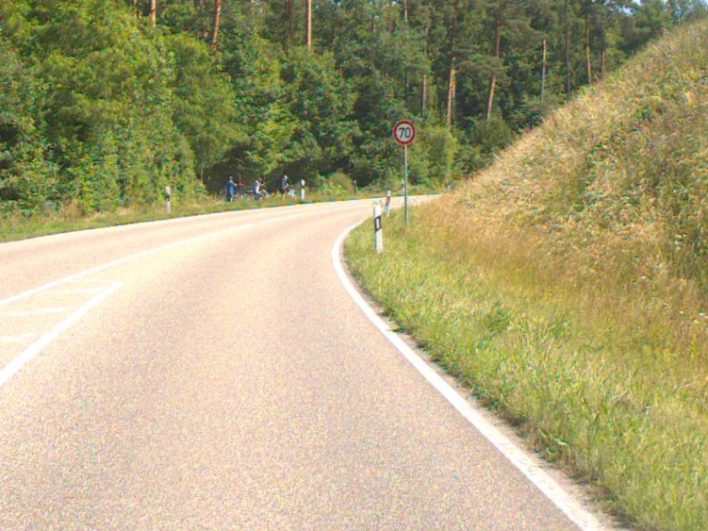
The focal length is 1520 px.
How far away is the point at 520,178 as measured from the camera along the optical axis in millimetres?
38115

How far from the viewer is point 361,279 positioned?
22932 mm

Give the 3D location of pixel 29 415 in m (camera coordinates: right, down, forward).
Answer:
(-2.08, 0.92, 9.70)

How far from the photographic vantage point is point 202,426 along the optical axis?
31.4 feet

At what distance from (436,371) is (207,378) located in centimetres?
202

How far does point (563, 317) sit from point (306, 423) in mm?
7107

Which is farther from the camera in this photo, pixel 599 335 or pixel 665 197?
pixel 665 197

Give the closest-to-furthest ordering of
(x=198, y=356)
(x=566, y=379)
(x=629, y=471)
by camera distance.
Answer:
(x=629, y=471) → (x=566, y=379) → (x=198, y=356)

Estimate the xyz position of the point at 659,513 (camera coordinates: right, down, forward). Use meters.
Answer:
(1.35, 1.04, 6.97)

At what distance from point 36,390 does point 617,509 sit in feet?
16.2

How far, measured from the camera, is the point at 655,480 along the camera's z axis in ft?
23.8

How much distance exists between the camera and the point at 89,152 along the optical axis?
56.9 m

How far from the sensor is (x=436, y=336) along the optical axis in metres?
14.1

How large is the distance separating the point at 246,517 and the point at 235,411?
10.3 ft

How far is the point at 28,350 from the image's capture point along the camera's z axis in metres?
13.3

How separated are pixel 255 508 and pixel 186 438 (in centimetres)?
192

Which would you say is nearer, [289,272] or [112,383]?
[112,383]

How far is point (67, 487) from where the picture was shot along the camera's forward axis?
7.55 meters

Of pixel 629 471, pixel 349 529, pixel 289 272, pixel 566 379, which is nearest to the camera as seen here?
pixel 349 529

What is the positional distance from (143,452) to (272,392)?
2489mm

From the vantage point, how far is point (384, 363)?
12.9 metres

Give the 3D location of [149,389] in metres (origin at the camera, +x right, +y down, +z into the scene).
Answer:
(-1.48, 0.85, 10.94)

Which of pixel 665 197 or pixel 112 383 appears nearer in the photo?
pixel 112 383
